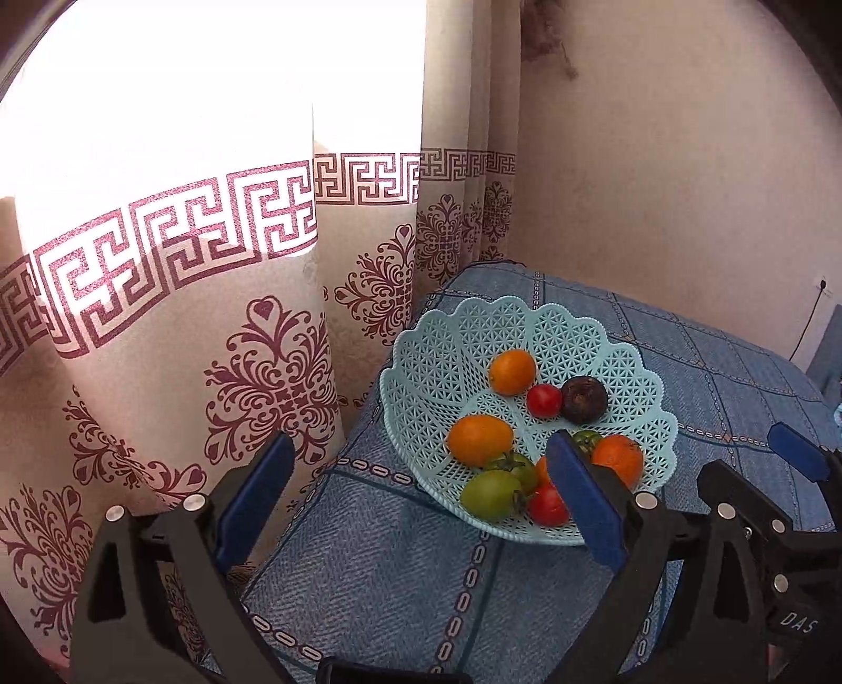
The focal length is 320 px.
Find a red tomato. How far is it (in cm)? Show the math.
Position in the image: (545, 400)
Opposite edges: (544, 383), (544, 419)
Apparent span = 419 - 383 = 36 px
Actual span: about 2.8 cm
Depth = focal length * actual span / apparent span = 320 * 2.8 / 36 = 24.9 cm
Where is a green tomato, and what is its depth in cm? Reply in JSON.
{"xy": [489, 495], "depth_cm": 14.5}
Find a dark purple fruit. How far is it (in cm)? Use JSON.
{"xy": [585, 398], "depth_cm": 22.7}
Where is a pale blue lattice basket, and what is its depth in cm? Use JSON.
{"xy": [434, 383], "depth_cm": 25.2}
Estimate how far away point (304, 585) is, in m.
0.136
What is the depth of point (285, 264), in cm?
16.1
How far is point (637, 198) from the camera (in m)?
0.802
